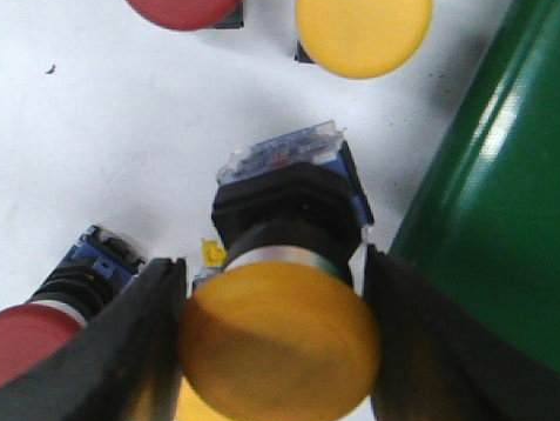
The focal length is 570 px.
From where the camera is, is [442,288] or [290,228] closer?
[290,228]

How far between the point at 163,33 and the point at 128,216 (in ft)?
0.26

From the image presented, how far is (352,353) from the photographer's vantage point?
0.347 feet

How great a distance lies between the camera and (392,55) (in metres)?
0.16

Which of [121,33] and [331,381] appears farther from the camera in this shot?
[121,33]

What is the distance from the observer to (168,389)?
112 millimetres

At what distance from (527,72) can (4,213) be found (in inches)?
8.41

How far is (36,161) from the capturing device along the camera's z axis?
24.4cm

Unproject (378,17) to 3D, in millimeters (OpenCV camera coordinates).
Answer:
(27, -54, 157)

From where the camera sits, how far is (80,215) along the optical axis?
9.93 inches

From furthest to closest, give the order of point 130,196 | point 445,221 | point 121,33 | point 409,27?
point 130,196 → point 121,33 → point 445,221 → point 409,27

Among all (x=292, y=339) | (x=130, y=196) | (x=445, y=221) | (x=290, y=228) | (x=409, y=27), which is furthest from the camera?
(x=130, y=196)

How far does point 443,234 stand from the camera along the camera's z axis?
0.18 metres

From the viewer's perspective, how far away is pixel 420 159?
0.25m

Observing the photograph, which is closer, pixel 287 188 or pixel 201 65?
pixel 287 188

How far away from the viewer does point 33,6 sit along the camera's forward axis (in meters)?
0.23

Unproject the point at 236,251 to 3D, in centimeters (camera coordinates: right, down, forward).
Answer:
(-1.0, 0.9, 12.9)

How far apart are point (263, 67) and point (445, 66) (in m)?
0.07

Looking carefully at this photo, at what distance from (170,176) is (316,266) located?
0.463 ft

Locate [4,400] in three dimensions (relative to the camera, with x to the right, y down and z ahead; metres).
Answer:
(-0.033, 0.022, 0.070)

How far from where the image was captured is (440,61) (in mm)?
235

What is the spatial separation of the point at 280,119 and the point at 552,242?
113mm

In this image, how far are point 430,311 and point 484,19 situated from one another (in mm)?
173
